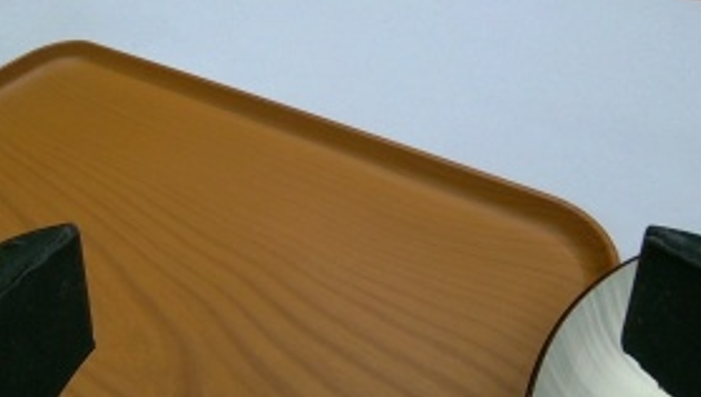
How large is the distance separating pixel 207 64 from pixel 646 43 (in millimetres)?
264

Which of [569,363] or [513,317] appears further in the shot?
[513,317]

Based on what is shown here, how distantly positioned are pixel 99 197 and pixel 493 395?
20.1 cm

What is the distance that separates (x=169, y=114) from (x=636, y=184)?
9.45 inches

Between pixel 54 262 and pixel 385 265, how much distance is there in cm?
15.3

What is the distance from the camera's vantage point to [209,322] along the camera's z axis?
0.201 meters

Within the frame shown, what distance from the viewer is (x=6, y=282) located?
0.066 meters

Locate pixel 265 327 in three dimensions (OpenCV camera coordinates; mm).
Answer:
(-32, 48, 199)

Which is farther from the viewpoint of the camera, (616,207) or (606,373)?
(616,207)

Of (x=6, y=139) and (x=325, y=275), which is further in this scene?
(x=6, y=139)

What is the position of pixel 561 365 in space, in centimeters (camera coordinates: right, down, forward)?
(5.8, 4.6, 15.3)

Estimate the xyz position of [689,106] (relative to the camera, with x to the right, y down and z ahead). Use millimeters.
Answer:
(167, -45, 285)

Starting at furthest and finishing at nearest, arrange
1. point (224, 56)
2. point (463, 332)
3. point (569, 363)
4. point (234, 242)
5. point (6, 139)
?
1. point (224, 56)
2. point (6, 139)
3. point (234, 242)
4. point (463, 332)
5. point (569, 363)

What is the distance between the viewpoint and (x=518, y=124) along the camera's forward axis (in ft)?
0.932

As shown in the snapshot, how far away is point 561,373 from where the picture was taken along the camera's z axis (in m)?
0.152

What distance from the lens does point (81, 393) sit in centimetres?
18.2

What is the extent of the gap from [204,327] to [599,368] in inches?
5.22

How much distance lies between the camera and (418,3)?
392mm

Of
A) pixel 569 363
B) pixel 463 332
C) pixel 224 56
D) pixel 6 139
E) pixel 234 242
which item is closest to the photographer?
pixel 569 363

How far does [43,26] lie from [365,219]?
1.140 feet

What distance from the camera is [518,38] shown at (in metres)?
0.346

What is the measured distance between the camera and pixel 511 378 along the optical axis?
0.179 metres

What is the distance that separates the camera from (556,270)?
21.0cm
